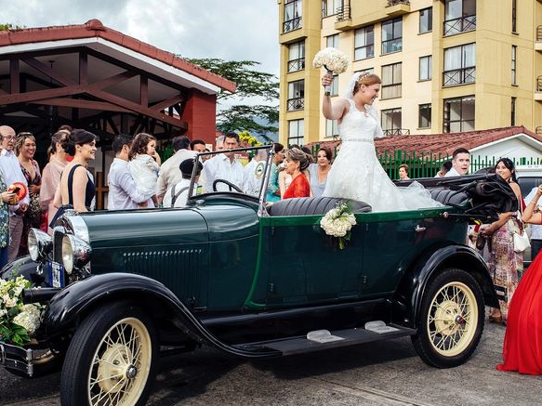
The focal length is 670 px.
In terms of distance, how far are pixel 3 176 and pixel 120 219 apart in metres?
3.03

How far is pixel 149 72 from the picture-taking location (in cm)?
1268

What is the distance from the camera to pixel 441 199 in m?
6.10

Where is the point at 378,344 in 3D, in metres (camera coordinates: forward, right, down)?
(6.28, 1.02, 1.34)

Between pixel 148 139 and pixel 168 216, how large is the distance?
2873 mm

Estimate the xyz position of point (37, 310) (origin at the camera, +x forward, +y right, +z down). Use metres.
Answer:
(4.08, -1.43, 0.66)

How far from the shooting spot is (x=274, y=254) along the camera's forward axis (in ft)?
16.0

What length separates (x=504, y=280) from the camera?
737cm

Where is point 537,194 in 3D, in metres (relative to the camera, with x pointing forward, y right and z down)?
(6.47, 2.60, -0.08)

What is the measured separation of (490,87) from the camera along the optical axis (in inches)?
1283

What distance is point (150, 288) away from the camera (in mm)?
4003

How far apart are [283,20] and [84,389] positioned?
139 ft

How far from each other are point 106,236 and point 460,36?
3215cm

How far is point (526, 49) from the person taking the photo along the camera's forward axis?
1349 inches

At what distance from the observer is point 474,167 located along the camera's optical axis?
19.6 meters

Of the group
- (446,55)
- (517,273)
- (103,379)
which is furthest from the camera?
(446,55)

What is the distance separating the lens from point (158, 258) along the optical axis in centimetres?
450

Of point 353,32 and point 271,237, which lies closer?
point 271,237

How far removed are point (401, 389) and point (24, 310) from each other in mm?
2661

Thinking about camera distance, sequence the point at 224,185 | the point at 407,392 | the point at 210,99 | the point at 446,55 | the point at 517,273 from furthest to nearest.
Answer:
the point at 446,55 > the point at 210,99 > the point at 517,273 > the point at 224,185 > the point at 407,392

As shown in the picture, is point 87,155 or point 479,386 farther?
point 87,155

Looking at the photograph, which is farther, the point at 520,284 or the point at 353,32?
the point at 353,32

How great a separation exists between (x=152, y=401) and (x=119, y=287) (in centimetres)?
106
